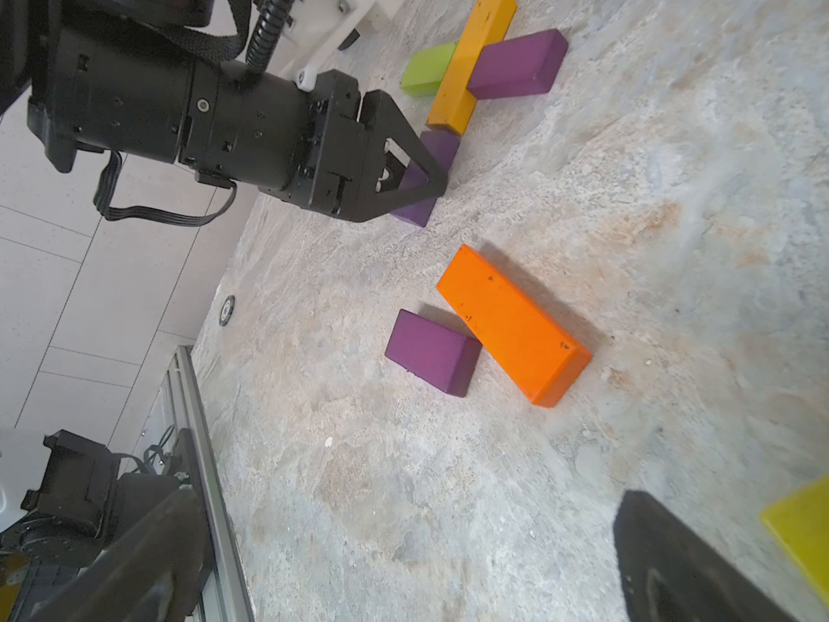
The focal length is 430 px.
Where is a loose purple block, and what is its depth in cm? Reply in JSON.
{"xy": [434, 353], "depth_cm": 23.1}
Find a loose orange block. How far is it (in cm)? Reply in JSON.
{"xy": [513, 322], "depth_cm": 19.6}
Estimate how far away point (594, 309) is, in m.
0.18
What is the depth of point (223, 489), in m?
0.41
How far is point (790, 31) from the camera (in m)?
0.16
